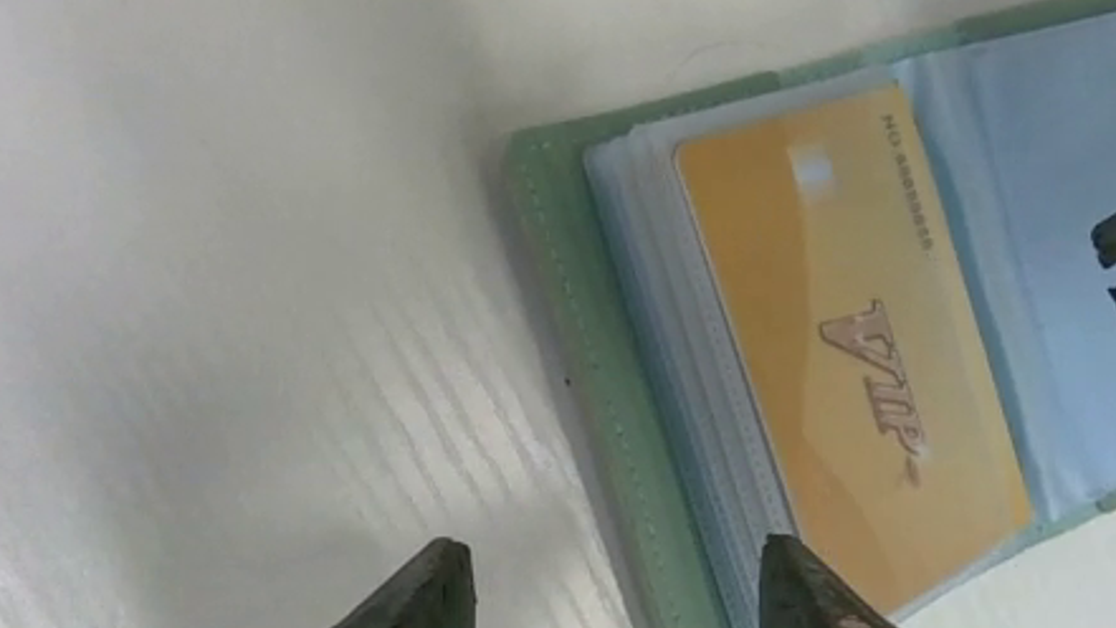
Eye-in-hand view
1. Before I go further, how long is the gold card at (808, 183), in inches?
Probably 3.4 in.
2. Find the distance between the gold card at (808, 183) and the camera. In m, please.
0.184 m.
